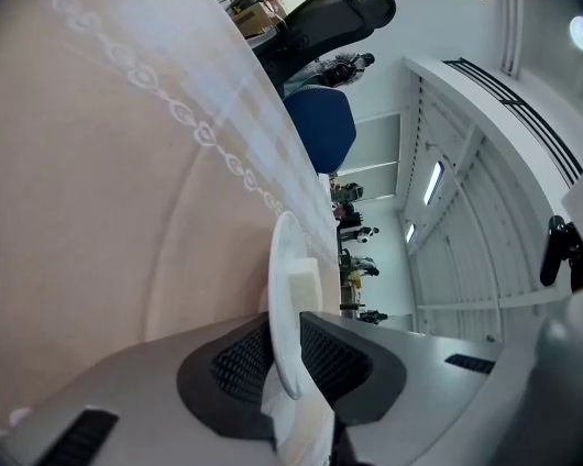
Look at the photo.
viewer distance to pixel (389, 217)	4.93 m
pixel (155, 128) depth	0.06 m
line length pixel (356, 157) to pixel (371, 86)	1.88 m
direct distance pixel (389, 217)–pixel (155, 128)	5.87 m
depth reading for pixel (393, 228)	4.81 m
